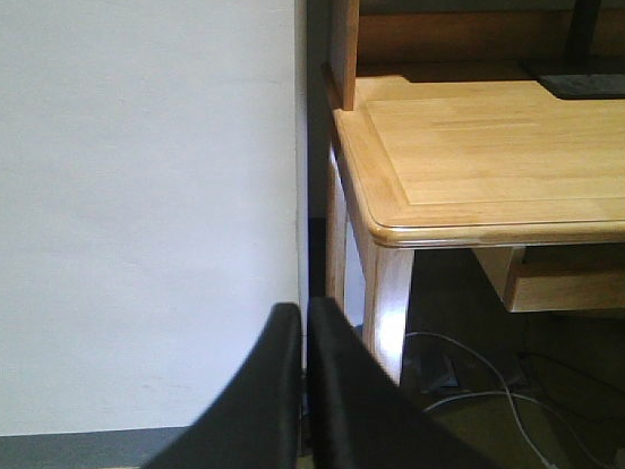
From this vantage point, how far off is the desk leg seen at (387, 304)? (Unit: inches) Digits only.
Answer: 23.1
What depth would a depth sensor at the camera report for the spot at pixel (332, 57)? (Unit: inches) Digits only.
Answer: 31.9
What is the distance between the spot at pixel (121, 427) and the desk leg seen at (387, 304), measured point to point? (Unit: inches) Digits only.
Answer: 25.4
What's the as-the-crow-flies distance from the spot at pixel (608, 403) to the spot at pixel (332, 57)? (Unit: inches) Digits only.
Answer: 38.9
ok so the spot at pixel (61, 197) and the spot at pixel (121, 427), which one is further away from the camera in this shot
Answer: spot at pixel (121, 427)
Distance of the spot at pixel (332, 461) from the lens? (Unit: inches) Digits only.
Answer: 2.9
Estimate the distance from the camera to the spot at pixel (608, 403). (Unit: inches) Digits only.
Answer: 50.0
